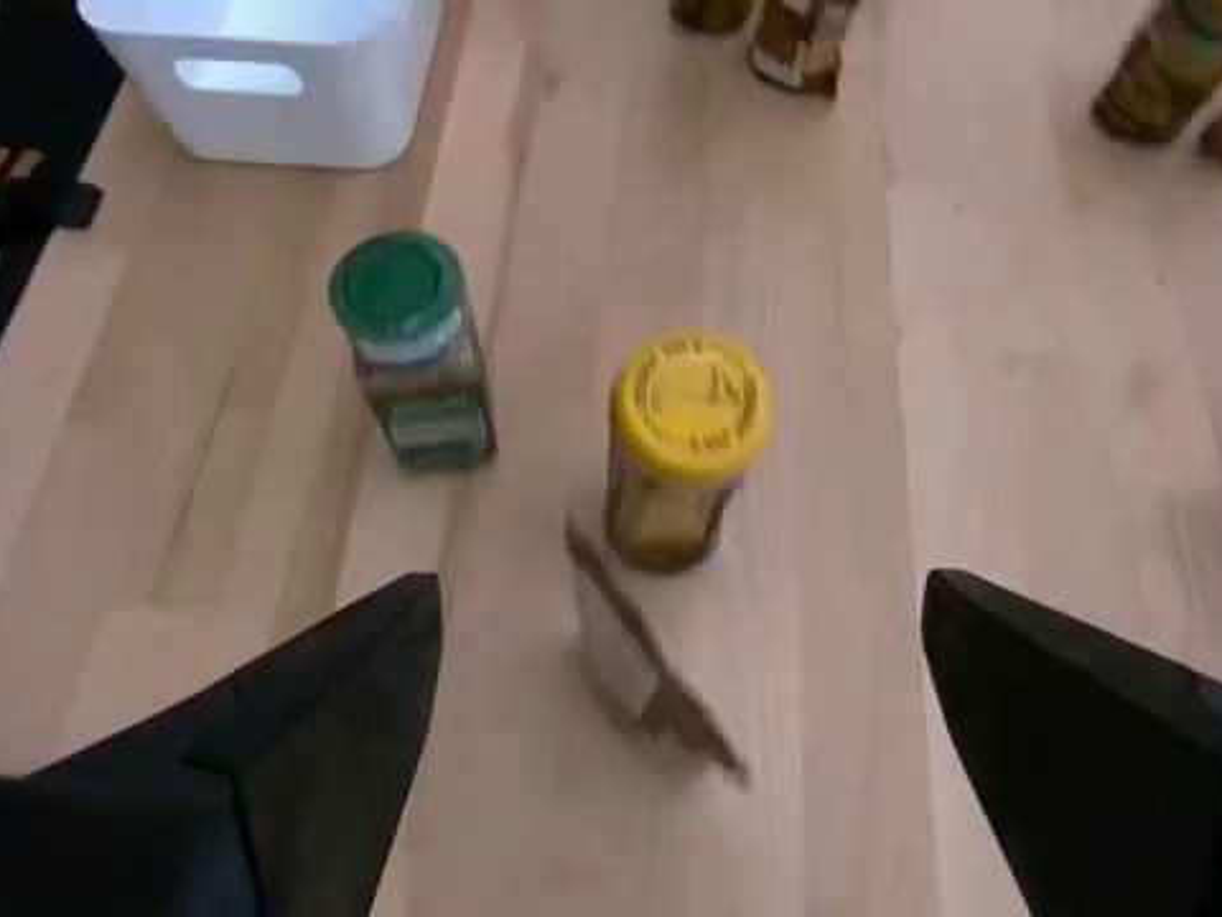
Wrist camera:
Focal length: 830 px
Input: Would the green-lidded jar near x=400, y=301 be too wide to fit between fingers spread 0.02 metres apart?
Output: Yes.
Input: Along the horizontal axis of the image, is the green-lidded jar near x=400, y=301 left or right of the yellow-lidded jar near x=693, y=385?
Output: Left.
